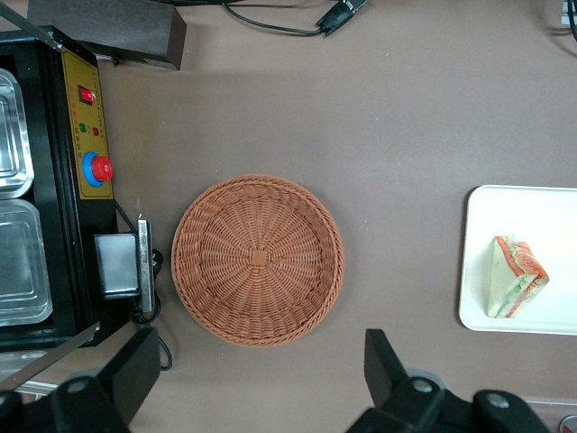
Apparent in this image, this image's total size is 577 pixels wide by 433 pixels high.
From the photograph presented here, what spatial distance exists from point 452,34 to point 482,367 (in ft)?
1.98

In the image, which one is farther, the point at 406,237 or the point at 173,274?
the point at 406,237

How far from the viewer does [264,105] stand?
621 mm

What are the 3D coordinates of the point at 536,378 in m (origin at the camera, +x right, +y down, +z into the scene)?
(0.456, 0.291, 0.645)

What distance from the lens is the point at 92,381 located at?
0.11 metres

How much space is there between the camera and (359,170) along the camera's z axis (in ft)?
2.05

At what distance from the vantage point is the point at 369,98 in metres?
0.61

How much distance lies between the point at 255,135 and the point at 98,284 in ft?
1.18

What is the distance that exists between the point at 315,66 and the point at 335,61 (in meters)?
0.04

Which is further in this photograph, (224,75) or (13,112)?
(224,75)

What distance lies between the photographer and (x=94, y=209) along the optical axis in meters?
0.57

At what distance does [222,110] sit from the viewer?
623 mm

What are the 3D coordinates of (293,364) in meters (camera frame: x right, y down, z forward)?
(0.005, 0.269, 0.655)

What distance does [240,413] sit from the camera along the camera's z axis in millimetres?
665

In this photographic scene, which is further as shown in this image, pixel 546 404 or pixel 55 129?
pixel 546 404

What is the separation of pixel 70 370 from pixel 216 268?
35.5 centimetres

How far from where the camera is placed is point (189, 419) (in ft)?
2.19

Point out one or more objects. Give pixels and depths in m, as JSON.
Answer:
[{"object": "basket", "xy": [258, 261], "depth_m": 0.623}]
